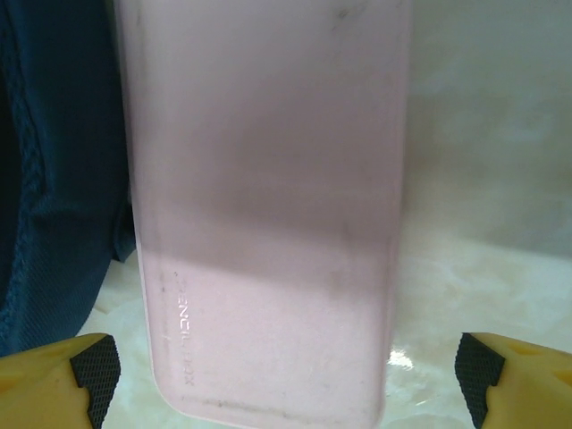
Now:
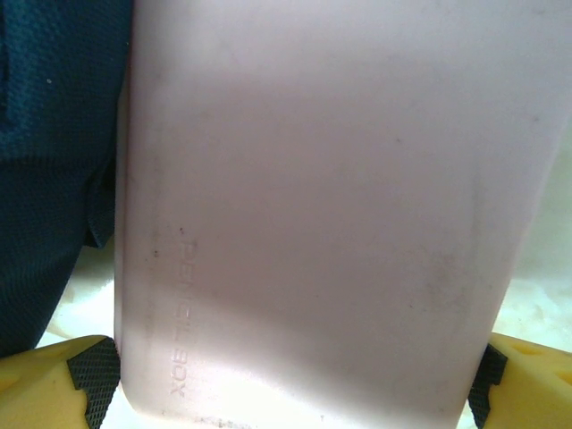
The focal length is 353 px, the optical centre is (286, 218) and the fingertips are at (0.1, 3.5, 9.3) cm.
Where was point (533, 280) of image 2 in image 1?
[438, 262]
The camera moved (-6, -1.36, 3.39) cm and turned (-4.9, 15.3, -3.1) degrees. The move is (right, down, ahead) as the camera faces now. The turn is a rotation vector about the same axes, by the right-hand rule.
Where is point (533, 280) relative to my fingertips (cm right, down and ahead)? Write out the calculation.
Same point in image 1: (438, 262)
Lens distortion: small
Corrected for the turn = (438, 262) rotated by (4.9, -15.3, 3.1) degrees = (333, 234)
Disparity in x = 333 - 533 = -200 px
Pixels from centre = 333 - 286 = 47 px
Depth = (focal length * move right - pixels from centre * move ahead) / disparity = (353 * (-6) - 47 * 3.39) / (-200) = (-2118 - 159.33) / (-200) = -2277.33 / (-200) = 11.4 cm
Right of the camera = (x - centre x) * depth / focal length = (533 - 286) * 11.4 / 353 = 8.0 cm
Down from the camera = (y - centre y) * depth / focal length = (280 - 218) * 11.4 / 353 = 2.0 cm
From the fingertips = (right, down, depth) - fingertips = (8.0, 2.0, 11.4) - (0.1, 3.5, 9.3) = (7.9, -1.5, 2.1) cm
Is that point where the fingertips would close? no
